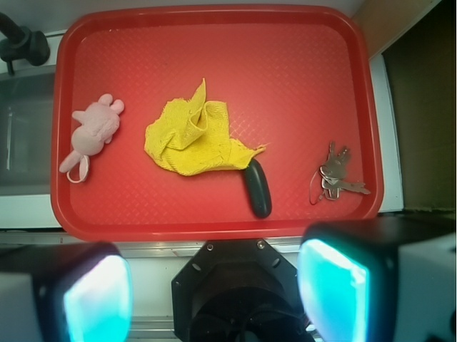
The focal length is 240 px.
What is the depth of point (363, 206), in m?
0.289
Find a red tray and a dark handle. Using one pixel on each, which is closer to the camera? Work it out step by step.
Red tray: at (215, 43), depth ≈ 31.2 cm
Dark handle: at (257, 188), depth ≈ 28.3 cm
Comparison: 28.3 < 31.2
Answer: dark handle
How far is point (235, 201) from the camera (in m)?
0.295
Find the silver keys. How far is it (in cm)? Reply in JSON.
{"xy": [335, 173], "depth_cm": 28.9}
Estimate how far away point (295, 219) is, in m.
0.294
